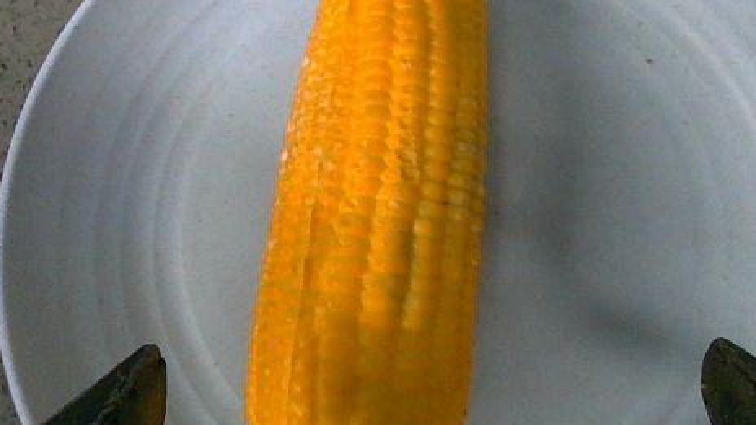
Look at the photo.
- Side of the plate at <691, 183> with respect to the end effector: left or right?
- Right
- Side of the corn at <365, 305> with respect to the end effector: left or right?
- Left
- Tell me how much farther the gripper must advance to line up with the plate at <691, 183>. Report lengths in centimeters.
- Roughly 8.7 centimeters
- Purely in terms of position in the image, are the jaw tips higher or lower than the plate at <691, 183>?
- Lower
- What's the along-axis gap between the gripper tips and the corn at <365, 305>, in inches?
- Roughly 1.2 inches
